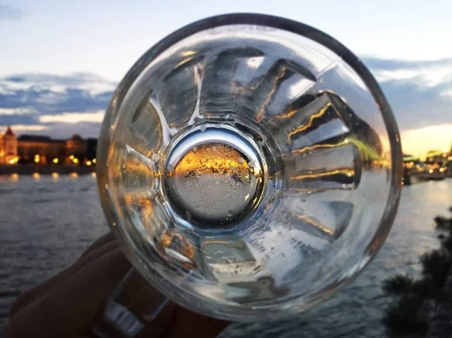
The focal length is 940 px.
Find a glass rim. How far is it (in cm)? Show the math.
Location: (289, 28)
Edge pixels: (113, 98), (400, 175)
Size in pixels = √((400 − 113)² + (175 − 98)²) = 297 px
Real size ≈ 8.3 cm
Distance from the camera = focal length × real size / size in pixels = 940 × 8.3 / 297 = 26.3 cm
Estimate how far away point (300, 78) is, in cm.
29.5
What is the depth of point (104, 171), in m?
0.261
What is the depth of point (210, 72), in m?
0.298
